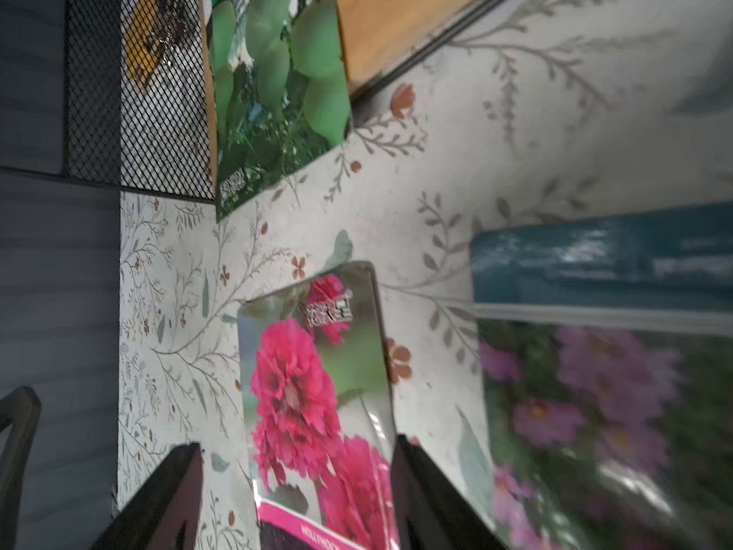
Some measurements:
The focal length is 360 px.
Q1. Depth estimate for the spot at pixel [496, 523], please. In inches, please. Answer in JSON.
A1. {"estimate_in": 4.7}

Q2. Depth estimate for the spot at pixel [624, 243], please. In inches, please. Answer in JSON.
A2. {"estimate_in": 3.8}

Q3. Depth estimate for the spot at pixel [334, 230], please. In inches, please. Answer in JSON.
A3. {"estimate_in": 6.6}

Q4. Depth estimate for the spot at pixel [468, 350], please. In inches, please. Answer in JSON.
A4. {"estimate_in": 5.0}

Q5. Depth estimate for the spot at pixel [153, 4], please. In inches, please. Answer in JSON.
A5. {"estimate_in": 11.9}

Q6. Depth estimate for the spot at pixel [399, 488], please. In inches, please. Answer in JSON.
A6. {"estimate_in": 4.2}

